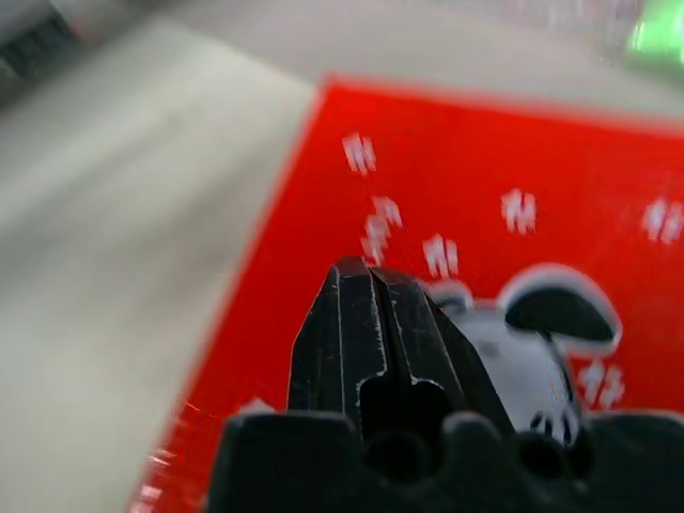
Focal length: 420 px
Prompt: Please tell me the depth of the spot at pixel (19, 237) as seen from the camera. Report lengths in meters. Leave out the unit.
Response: 0.259

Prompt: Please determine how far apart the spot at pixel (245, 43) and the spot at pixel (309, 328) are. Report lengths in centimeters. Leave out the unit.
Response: 32.8

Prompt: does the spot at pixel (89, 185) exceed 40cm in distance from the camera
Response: no

